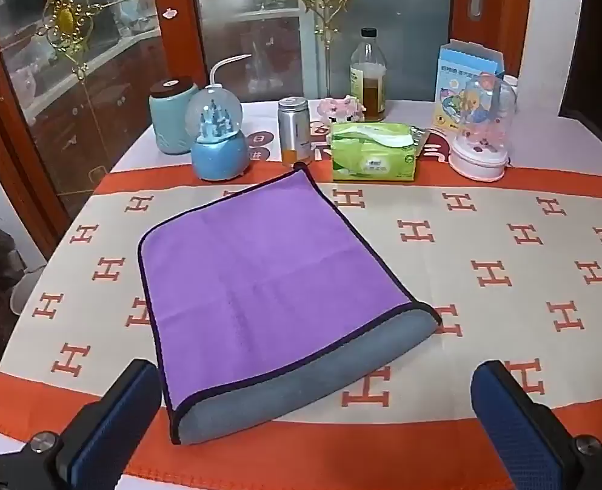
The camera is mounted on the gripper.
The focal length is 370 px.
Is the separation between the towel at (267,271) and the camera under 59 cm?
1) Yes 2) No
1
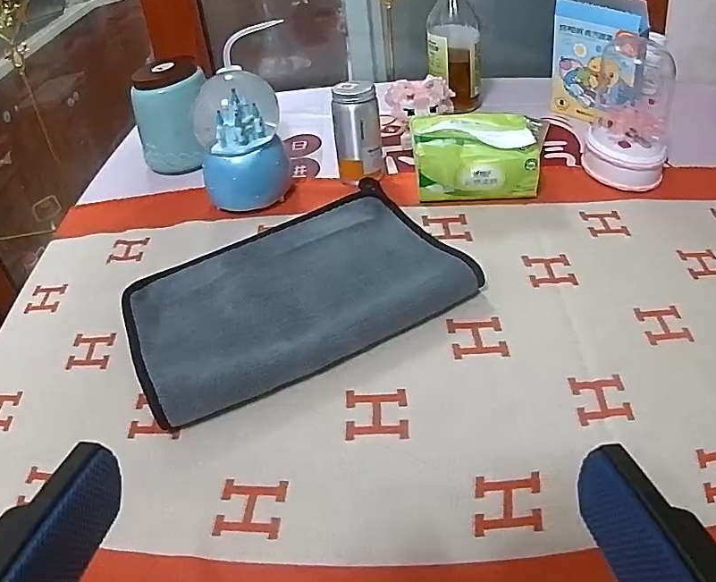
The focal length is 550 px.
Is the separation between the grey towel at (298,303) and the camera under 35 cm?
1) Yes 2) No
2
